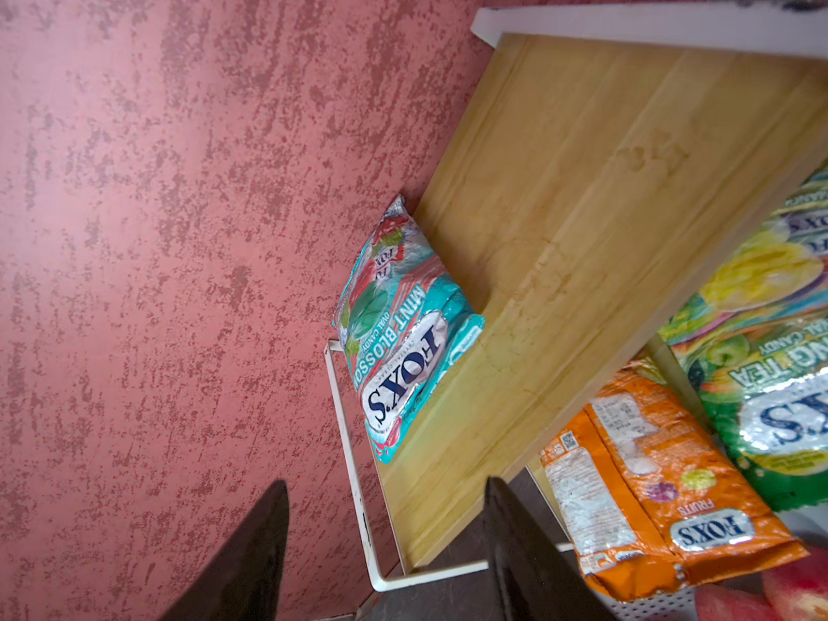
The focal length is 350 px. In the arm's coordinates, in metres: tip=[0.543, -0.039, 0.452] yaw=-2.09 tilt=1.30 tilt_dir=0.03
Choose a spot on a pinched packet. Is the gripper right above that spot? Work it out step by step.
Pinched packet: at (405, 322)
Spot straight below the gripper: (764, 498)
Offset right in the image ≈ -0.086 m
Offset up in the image ≈ 0.102 m
Image right, in the arm's axes = (cos(yaw), sin(yaw)) = (cos(-2.09), sin(-2.09)) = (-0.496, -0.868)
Image up, in the arm's axes = (-sin(yaw), cos(yaw)) = (0.868, -0.496)
Move = offset right · image right + offset up · image up = -0.086 · (-0.496, -0.868) + 0.102 · (0.868, -0.496) = (0.131, 0.024) m
New position = tip + move = (0.543, -0.039) + (0.131, 0.024) = (0.674, -0.015) m
Length of the move = √(0.131² + 0.024²) = 0.133 m
Lined up (within 0.02 m)? 0.133 ≥ 0.02, so no
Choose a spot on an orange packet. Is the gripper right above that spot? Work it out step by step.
Orange packet: at (671, 525)
Spot straight below the gripper: (764, 498)
Offset right in the image ≈ -0.049 m
Offset up in the image ≈ -0.013 m
Image right, in the arm's axes = (cos(yaw), sin(yaw)) = (cos(-2.09), sin(-2.09)) = (-0.496, -0.868)
Image up, in the arm's axes = (-sin(yaw), cos(yaw)) = (0.868, -0.496)
Move = offset right · image right + offset up · image up = -0.049 · (-0.496, -0.868) + (-0.013) · (0.868, -0.496) = (0.013, 0.049) m
New position = tip + move = (0.543, -0.039) + (0.013, 0.049) = (0.556, 0.010) m
Length of the move = √(0.013² + 0.049²) = 0.051 m
Lined up (within 0.02 m)? 0.051 ≥ 0.02, so no
